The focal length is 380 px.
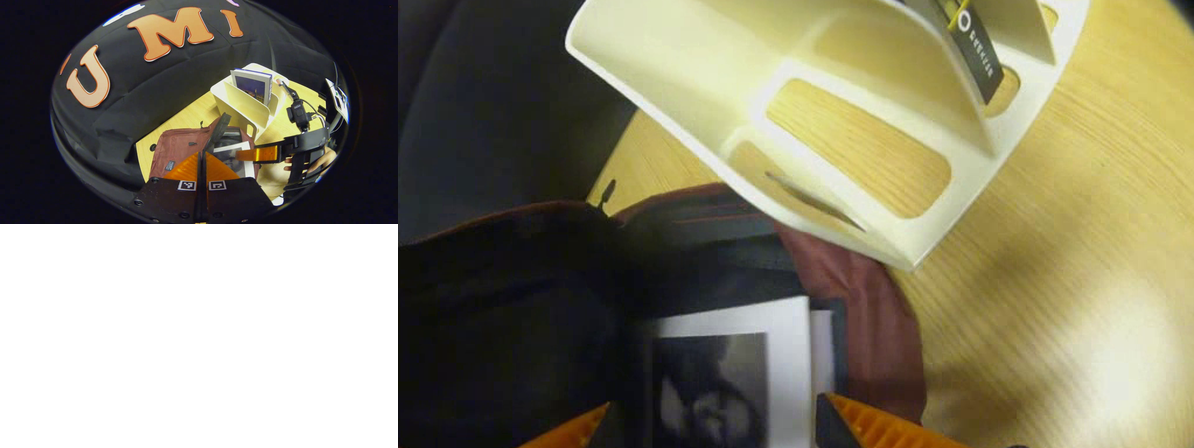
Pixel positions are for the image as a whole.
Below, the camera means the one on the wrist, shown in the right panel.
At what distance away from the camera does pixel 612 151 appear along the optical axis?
527 mm

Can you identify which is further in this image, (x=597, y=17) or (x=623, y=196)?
(x=623, y=196)

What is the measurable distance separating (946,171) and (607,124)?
469 mm

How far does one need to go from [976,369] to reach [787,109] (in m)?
0.248

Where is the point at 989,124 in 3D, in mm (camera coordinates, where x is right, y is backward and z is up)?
(121, -199, 68)

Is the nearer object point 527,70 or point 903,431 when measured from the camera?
point 903,431

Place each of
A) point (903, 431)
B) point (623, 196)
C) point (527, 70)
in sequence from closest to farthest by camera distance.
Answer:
point (903, 431)
point (527, 70)
point (623, 196)

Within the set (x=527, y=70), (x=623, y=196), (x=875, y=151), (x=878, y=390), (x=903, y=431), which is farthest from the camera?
(x=623, y=196)

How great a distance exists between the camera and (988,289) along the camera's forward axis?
0.191 m

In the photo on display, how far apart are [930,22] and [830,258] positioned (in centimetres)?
13.9

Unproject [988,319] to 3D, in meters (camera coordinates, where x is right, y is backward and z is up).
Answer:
(0.112, -0.186, -0.056)

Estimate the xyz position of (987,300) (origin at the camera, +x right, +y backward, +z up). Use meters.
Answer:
(0.111, -0.189, -0.045)

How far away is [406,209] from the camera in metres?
0.311

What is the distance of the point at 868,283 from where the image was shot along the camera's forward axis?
0.187 m

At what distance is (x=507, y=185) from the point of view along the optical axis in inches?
16.63

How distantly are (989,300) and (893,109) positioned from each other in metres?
0.146

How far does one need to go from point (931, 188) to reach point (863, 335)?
0.105 m

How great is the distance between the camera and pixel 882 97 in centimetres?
24.3

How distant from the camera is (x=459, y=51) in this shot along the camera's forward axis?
0.252m

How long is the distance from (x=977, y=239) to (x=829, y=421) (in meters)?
0.140

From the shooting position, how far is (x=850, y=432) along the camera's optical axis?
10.8 centimetres

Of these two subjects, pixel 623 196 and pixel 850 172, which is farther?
pixel 623 196

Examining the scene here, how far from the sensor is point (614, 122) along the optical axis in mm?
492
